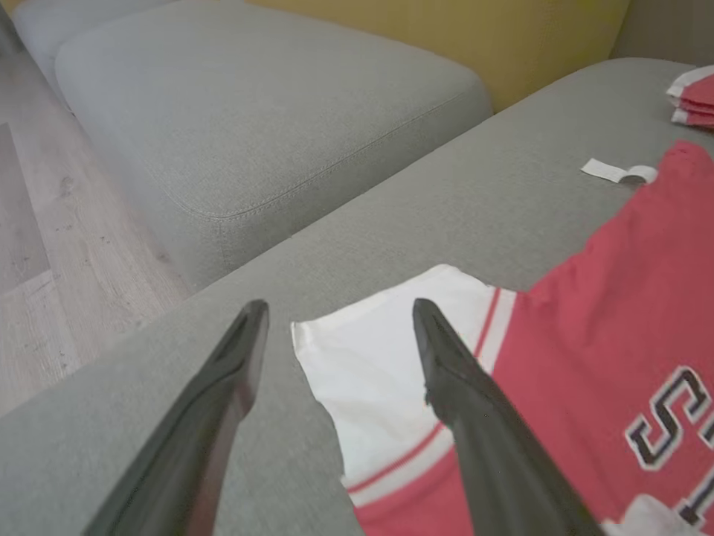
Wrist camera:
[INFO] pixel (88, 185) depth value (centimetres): 109.7
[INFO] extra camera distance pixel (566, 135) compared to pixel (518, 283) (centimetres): 13.5
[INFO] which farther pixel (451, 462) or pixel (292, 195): pixel (292, 195)
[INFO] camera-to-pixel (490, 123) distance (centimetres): 46.4
